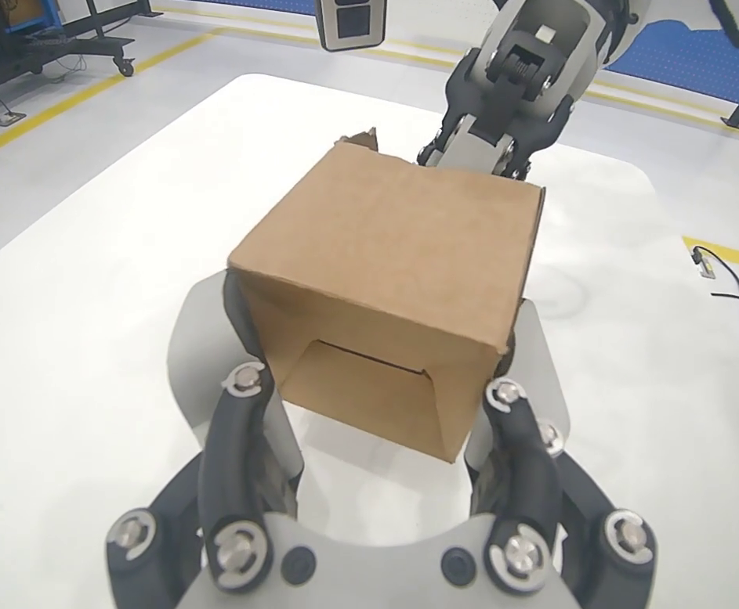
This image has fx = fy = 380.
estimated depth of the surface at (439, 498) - 8 inches
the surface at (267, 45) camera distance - 101 inches
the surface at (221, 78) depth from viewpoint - 83 inches
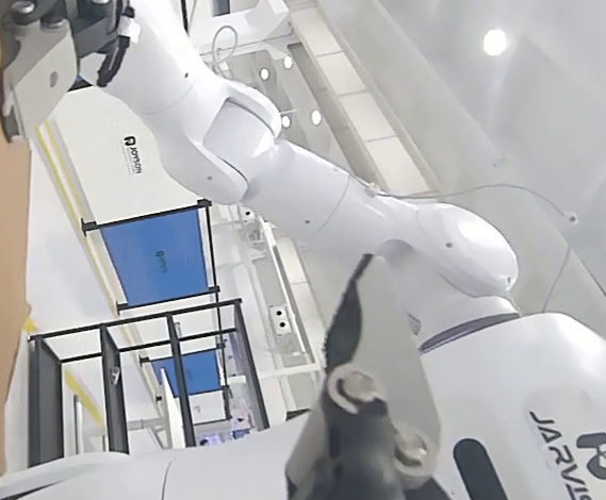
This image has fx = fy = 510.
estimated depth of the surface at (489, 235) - 24 inches
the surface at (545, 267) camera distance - 188 inches
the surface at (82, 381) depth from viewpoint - 124 inches
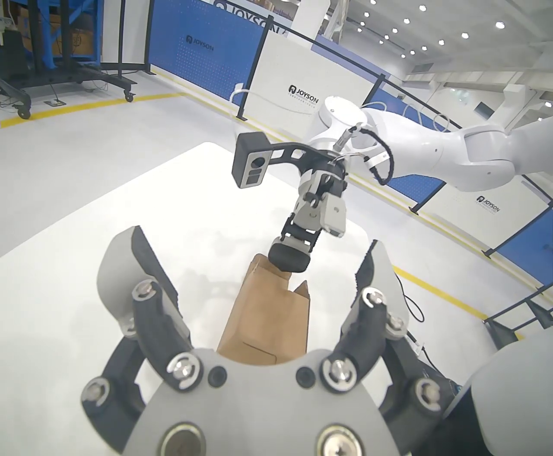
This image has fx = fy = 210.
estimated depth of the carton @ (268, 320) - 9 inches
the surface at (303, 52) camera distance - 92 inches
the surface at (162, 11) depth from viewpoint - 95 inches
